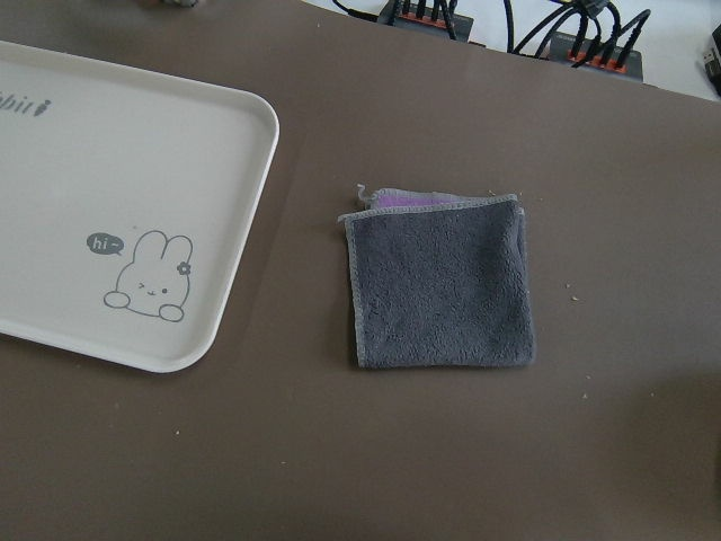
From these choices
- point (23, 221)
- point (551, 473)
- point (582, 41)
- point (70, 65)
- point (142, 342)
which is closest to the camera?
point (551, 473)

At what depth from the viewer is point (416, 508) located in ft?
1.11

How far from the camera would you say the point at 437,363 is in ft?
1.16

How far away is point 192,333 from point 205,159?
13.4cm

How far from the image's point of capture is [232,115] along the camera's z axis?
412 millimetres

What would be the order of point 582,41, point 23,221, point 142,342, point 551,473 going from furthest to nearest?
point 582,41, point 23,221, point 142,342, point 551,473

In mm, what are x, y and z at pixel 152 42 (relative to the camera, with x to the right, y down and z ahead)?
(-173, -188, 431)

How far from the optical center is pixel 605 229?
1.273 feet

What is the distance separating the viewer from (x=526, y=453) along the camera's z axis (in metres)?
0.35

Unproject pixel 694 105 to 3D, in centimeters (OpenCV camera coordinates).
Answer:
(26.6, -13.1, 41.5)

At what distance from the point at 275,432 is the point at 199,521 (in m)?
0.07

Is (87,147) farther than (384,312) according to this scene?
Yes

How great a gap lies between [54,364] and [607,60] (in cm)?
54.6

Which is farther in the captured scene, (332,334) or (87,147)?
(87,147)

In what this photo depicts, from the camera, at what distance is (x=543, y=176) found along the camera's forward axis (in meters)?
0.40

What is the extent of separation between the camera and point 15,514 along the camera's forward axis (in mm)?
336

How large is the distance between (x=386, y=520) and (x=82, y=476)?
0.20 metres

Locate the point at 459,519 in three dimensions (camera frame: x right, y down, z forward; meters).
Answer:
(0.063, 0.161, 0.335)

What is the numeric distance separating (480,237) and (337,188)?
0.11m

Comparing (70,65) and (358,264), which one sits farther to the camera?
(70,65)

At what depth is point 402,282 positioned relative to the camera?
367 mm

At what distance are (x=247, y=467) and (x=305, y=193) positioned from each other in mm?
198

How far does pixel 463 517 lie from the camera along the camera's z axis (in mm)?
336
